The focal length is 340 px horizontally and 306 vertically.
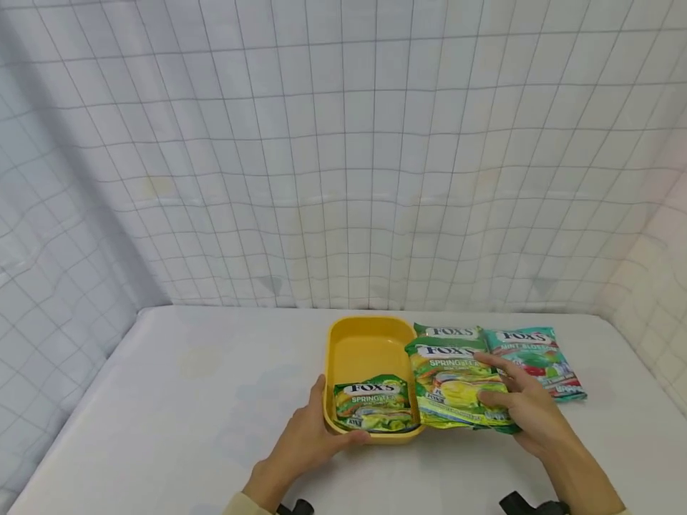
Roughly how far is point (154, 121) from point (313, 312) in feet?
1.657

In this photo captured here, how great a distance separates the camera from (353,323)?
65.4 cm

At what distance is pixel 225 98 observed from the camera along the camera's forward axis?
491mm

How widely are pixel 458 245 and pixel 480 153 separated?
0.187m

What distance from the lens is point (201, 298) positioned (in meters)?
0.768

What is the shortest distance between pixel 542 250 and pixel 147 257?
0.791m

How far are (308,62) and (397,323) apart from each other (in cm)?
50.8

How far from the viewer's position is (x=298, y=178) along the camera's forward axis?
0.576 m

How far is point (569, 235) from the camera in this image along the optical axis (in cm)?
65.0

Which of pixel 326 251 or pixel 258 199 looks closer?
pixel 258 199

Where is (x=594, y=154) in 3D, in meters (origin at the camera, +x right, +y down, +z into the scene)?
(0.388, -0.176, 0.549)

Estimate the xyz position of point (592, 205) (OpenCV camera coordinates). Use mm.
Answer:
(423, -98, 605)

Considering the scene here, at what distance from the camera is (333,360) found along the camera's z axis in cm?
64.4

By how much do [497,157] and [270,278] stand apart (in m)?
0.491

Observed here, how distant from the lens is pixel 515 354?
63.2 centimetres

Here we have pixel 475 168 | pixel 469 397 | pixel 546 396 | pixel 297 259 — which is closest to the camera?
pixel 546 396

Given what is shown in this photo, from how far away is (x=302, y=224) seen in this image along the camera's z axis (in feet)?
2.083

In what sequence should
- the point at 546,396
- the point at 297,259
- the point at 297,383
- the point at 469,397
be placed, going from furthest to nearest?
1. the point at 297,259
2. the point at 297,383
3. the point at 469,397
4. the point at 546,396

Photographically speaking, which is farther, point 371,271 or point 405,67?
point 371,271

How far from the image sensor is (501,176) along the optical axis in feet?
1.904

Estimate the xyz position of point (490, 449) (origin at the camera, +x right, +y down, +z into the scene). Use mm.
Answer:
(228, 331, 544)

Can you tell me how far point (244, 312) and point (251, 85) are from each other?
20.25 inches
